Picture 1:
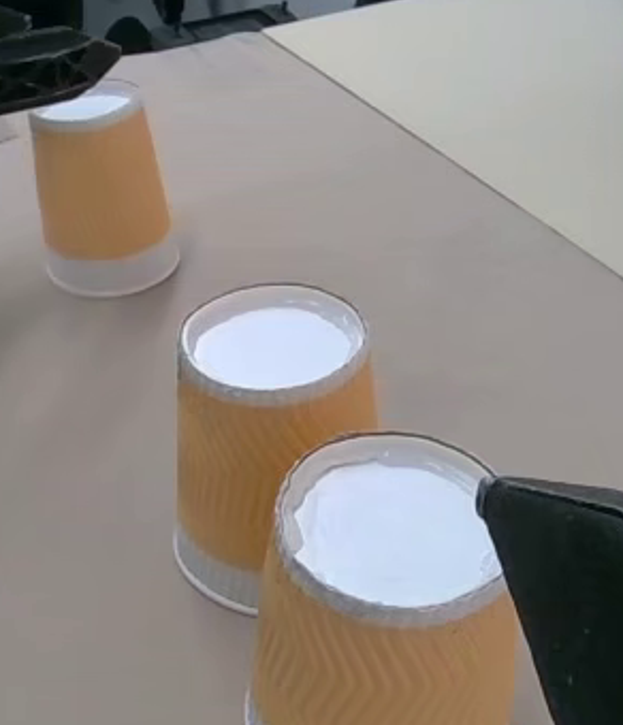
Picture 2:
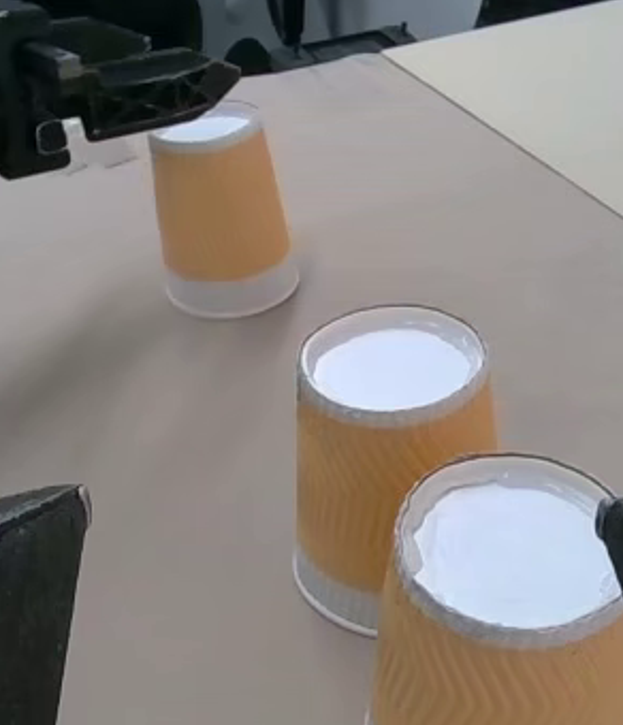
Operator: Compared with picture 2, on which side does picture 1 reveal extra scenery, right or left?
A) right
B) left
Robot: A
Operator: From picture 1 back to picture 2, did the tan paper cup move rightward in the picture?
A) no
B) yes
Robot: B
